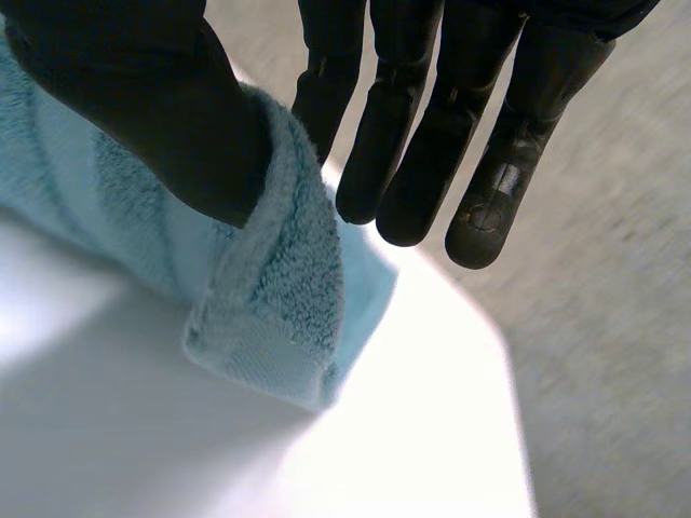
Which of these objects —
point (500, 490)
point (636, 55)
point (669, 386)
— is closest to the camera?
point (500, 490)

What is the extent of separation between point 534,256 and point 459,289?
0.365 ft

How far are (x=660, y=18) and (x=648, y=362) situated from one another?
1.407 ft

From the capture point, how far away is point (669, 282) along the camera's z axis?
1.769ft

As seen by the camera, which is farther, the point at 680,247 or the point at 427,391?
the point at 680,247

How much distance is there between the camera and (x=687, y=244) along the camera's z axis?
0.52m

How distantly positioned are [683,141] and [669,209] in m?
0.08

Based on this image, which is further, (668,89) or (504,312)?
(504,312)

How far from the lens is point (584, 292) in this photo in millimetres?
573

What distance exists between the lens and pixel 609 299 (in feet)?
1.86

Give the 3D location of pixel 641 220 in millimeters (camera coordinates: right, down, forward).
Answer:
(374, -43, 525)

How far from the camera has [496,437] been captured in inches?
15.68

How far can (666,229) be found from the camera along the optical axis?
20.48 inches

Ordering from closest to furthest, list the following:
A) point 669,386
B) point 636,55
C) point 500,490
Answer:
1. point 500,490
2. point 636,55
3. point 669,386

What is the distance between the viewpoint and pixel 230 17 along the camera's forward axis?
0.57 meters

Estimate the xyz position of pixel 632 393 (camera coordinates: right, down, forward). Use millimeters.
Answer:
(415, 197, 601)

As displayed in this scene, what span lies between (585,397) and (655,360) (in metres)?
0.11

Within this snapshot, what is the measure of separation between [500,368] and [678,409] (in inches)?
11.59

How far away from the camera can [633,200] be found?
520 mm

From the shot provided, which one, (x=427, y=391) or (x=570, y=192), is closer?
(x=427, y=391)

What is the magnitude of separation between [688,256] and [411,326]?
0.38m

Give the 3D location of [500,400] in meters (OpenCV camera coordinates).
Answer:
(0.172, 0.158, 0.460)

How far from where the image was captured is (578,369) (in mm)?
611
